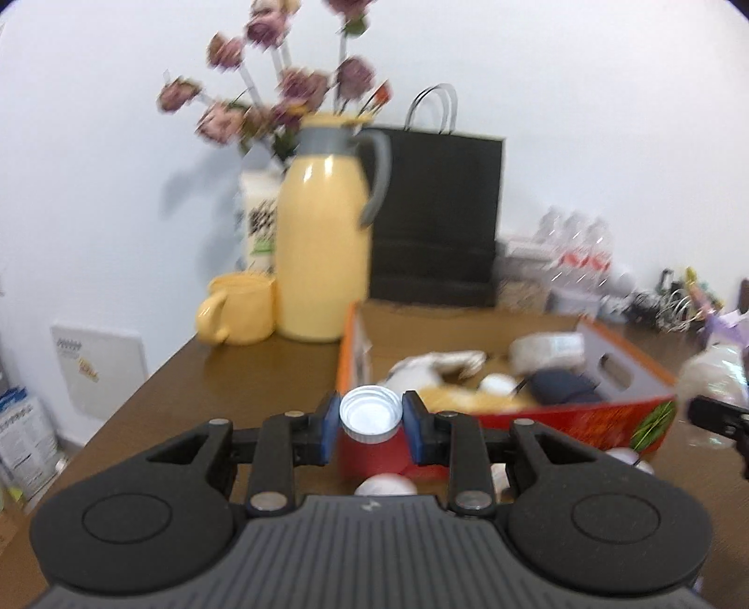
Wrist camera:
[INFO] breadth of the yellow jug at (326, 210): 13.1 cm
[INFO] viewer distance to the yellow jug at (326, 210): 43.4 cm
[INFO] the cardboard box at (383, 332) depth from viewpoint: 44.5 cm
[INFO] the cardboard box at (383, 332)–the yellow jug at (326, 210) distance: 17.3 cm
